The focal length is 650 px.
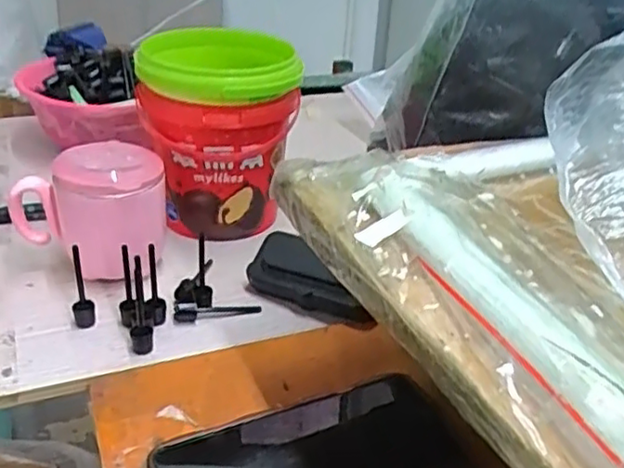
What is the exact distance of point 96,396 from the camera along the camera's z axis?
0.403 meters

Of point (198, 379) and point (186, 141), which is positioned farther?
point (186, 141)

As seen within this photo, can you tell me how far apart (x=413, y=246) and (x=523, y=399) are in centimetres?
9.1

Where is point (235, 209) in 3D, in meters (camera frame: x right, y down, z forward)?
(-0.064, -0.021, 0.549)

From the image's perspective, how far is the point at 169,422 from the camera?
0.386 metres

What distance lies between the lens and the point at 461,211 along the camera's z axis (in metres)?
0.305

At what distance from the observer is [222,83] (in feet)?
1.588

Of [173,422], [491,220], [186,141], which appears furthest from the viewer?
[186,141]

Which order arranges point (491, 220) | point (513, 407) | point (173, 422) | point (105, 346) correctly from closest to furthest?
point (513, 407), point (491, 220), point (173, 422), point (105, 346)

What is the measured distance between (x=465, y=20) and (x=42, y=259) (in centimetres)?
36.7

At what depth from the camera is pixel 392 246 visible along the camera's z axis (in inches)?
11.49

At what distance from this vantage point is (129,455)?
14.35 inches

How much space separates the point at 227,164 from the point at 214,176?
17 mm

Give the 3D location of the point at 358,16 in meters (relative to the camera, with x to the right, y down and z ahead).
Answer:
(0.128, -0.596, 1.790)

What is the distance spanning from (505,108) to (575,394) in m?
0.277

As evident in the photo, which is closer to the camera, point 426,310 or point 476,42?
point 426,310

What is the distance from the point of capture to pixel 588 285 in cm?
28.1

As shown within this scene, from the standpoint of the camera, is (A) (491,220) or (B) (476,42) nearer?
(A) (491,220)

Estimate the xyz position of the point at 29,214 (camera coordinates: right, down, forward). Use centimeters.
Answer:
(-24.6, -1.7, 56.9)

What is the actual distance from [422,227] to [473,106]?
182 mm

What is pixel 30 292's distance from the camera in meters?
0.490

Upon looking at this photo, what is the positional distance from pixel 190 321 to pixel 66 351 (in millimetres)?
85

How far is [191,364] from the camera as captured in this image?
43.2 centimetres
